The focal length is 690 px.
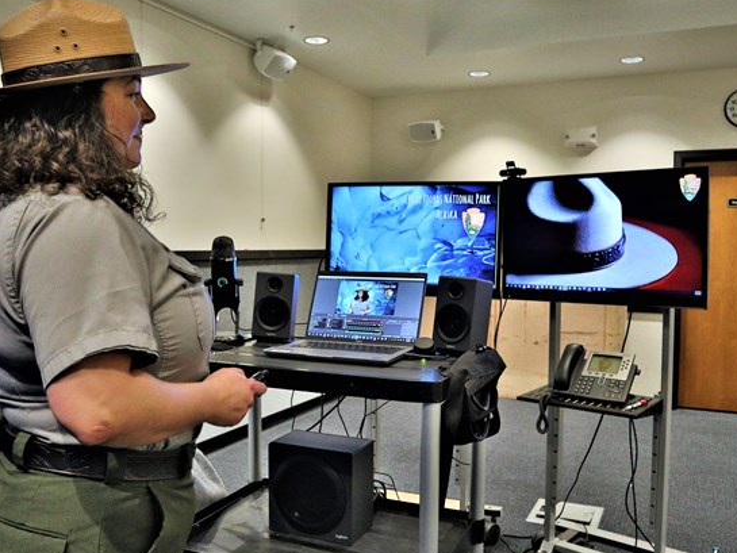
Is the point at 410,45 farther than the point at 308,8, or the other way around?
the point at 410,45

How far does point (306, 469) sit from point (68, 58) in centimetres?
148

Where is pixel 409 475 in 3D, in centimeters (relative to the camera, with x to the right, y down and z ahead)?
(21, 102, 354)

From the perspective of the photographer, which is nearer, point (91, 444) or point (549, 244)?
point (91, 444)

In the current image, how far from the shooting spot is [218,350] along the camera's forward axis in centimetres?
207

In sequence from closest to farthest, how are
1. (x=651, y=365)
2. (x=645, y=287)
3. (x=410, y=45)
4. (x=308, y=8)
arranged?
(x=645, y=287) < (x=308, y=8) < (x=410, y=45) < (x=651, y=365)

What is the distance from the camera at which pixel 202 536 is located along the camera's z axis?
2140mm

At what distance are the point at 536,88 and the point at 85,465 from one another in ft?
16.5

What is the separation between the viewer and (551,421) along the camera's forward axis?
2610mm

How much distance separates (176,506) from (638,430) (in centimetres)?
410

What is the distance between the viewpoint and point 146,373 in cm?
98

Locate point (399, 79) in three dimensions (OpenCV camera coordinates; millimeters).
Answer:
(234, -1496, 5188)

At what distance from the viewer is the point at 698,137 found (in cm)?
497

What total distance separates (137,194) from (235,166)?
10.4 ft

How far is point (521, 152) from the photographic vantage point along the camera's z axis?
545 cm

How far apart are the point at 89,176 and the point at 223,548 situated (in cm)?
147

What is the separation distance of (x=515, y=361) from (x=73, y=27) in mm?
4679

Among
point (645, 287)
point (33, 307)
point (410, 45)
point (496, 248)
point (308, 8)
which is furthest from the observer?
point (410, 45)

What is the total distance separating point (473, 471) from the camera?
7.08 feet

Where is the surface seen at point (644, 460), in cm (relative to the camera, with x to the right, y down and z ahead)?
(153, 102, 386)

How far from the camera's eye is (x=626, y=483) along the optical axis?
11.5 feet

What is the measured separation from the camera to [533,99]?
5.40 meters

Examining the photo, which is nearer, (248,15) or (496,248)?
(496,248)
